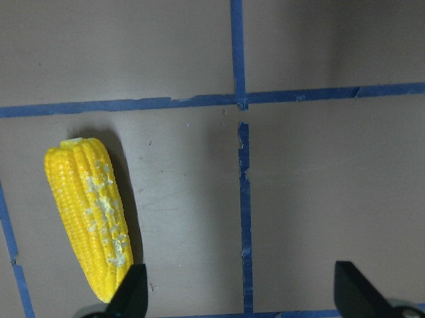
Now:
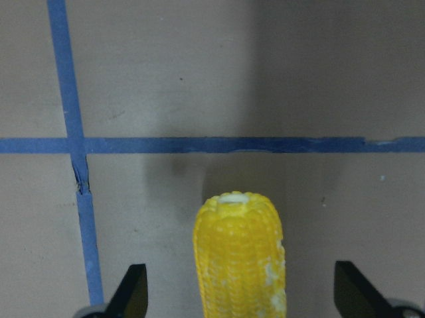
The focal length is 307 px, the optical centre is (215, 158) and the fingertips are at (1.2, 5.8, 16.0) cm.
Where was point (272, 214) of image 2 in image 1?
[93, 147]
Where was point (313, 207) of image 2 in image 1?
[144, 149]
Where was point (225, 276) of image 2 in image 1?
[60, 186]
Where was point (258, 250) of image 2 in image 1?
[79, 167]
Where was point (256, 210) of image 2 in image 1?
[81, 144]
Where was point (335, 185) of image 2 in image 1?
[157, 132]
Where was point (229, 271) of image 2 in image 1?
[61, 182]
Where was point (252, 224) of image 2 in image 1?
[75, 151]
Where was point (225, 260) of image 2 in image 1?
[58, 175]
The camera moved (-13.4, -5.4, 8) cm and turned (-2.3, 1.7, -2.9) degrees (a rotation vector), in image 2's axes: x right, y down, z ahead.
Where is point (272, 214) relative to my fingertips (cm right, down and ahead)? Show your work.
Match in image 1: (93, 147)
Lens distortion: small
Corrected for the turn = (93, 147) rotated by (2.3, -1.7, 2.9) degrees = (83, 128)
Parallax in x = 83 - 272 = -189 px
Pixels from centre = 83 - 215 = -132 px
Depth = (focal length * move right - pixels from centre * move ahead) / parallax = (307 * (-13.4) - (-132) * 8) / (-189) = (-4113.8 - (-1056)) / (-189) = -3057.8 / (-189) = 16.2 cm
Right of the camera = (x - centre x) * depth / focal length = (272 - 215) * 16.2 / 307 = 3.0 cm
Down from the camera = (y - centre y) * depth / focal length = (214 - 158) * 16.2 / 307 = 3.0 cm
From the fingertips = (right, down, depth) - fingertips = (3.0, 3.0, 16.2) - (1.2, 5.8, 16.0) = (1.8, -2.8, 0.2) cm
Would the fingertips close on that exact spot? no
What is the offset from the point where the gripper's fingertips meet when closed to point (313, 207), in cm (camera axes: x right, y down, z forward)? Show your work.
Match in image 1: (144, 149)
Lens distortion: small
Corrected for the turn = (144, 149) rotated by (2.3, -1.7, 2.9) degrees = (135, 133)
Parallax in x = 135 - 313 = -178 px
Pixels from centre = 135 - 215 = -80 px
Depth = (focal length * move right - pixels from centre * move ahead) / parallax = (307 * (-13.4) - (-80) * 8) / (-178) = (-4113.8 - (-640)) / (-178) = -3473.8 / (-178) = 19.5 cm
Right of the camera = (x - centre x) * depth / focal length = (313 - 215) * 19.5 / 307 = 6.2 cm
Down from the camera = (y - centre y) * depth / focal length = (207 - 158) * 19.5 / 307 = 3.1 cm
From the fingertips = (right, down, depth) - fingertips = (6.2, 3.1, 19.5) - (1.2, 5.8, 16.0) = (5.0, -2.7, 3.5) cm
Would the fingertips close on that exact spot? no
